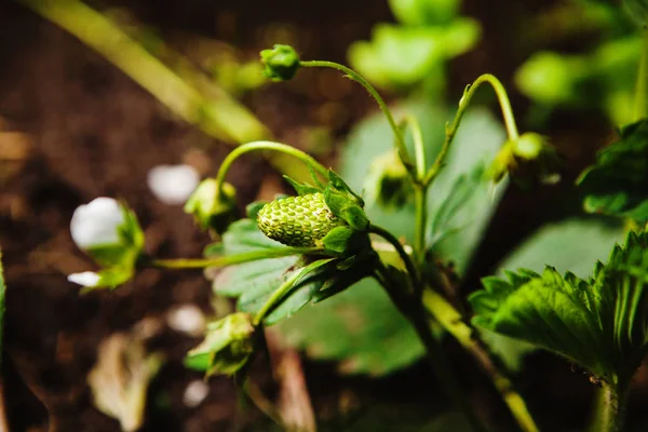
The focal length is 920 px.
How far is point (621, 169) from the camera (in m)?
0.19
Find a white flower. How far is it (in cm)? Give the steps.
Pixel: (97, 223)
Edge pixels: (73, 240), (120, 206)
Size in the image = sqrt((120 - 73)^2 + (240 - 206)^2) = 58 px
True size: about 1.1 cm
Distance = focal length * true size / size in the image = 920 * 1.1 / 58 = 17.4 cm
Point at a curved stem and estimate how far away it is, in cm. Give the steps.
Pixel: (237, 258)
Edge pixels: (148, 265), (329, 252)
Size in the image = sqrt((329 - 148)^2 + (265 - 252)^2) = 181 px
True size: about 3.4 cm
Distance = focal length * true size / size in the image = 920 * 3.4 / 181 = 17.3 cm
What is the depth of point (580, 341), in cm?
16.8
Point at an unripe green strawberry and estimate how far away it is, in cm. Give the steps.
Pixel: (297, 219)
Edge pixels: (258, 221), (342, 220)
Size in the image = sqrt((342 - 258)^2 + (221 - 220)^2) = 84 px
True size: about 1.4 cm
Distance = focal length * true size / size in the image = 920 * 1.4 / 84 = 15.3 cm
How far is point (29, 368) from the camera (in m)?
0.23
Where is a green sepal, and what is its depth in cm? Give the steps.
Pixel: (225, 346)
Edge pixels: (191, 368), (252, 323)
Size in the image = sqrt((252 - 191)^2 + (368 - 323)^2) = 76 px
True size: about 1.4 cm
Distance = focal length * true size / size in the image = 920 * 1.4 / 76 = 16.9 cm
